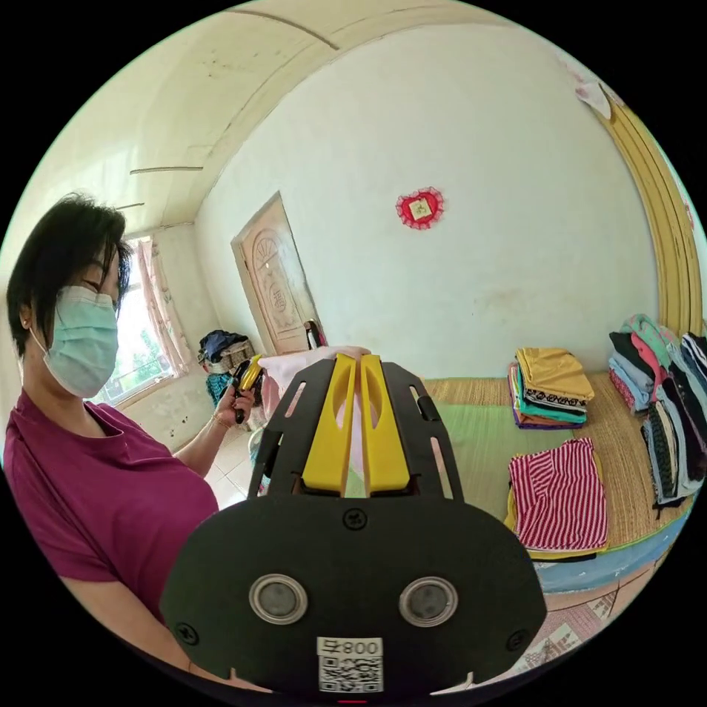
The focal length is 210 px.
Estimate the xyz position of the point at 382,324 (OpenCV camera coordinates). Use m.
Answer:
(0.182, -0.188, 1.305)

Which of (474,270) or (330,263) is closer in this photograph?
(474,270)

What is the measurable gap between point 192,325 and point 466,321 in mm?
3020

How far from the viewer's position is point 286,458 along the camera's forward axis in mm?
62

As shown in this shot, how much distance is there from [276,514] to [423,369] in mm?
1306

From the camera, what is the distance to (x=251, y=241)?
5.653 ft

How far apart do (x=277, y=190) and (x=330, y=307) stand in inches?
42.10

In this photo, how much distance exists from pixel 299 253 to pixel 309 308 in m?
0.438

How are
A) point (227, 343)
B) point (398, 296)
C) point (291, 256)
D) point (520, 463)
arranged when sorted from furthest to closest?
point (227, 343) > point (291, 256) > point (398, 296) > point (520, 463)

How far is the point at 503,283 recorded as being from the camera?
840mm

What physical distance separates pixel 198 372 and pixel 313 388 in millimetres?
3037

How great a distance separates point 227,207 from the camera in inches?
64.74

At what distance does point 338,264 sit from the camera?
130.4cm

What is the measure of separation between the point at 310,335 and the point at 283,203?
1.085 metres

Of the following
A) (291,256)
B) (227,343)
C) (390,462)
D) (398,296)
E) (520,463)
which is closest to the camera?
(390,462)

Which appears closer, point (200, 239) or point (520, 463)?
point (520, 463)

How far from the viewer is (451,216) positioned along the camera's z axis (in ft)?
2.767

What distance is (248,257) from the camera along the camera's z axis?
6.067 feet

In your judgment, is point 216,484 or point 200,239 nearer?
point 216,484

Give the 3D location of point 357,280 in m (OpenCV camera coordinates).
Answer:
(0.025, -0.467, 1.277)

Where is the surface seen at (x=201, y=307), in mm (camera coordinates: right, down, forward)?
(-2079, -644, 2361)

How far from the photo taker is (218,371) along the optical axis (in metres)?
2.023

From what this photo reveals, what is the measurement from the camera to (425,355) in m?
1.217
